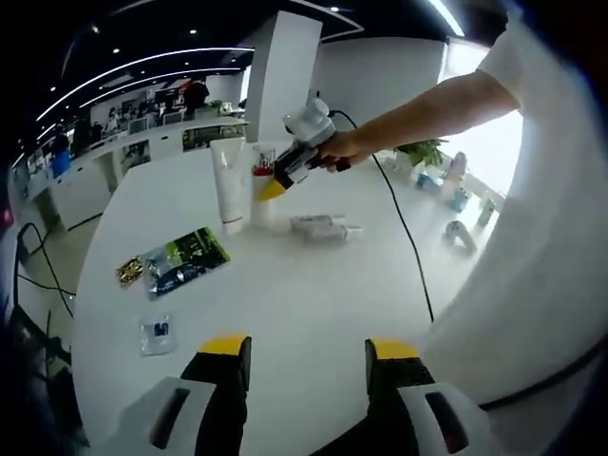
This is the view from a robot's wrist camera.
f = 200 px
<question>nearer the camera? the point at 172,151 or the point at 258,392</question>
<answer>Pretty sure it's the point at 258,392.</answer>
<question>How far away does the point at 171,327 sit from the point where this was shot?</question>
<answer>21.2 cm.</answer>
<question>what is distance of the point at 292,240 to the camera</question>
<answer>About 38.9 cm from the camera.</answer>
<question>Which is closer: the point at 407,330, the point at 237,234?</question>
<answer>Closer: the point at 407,330</answer>
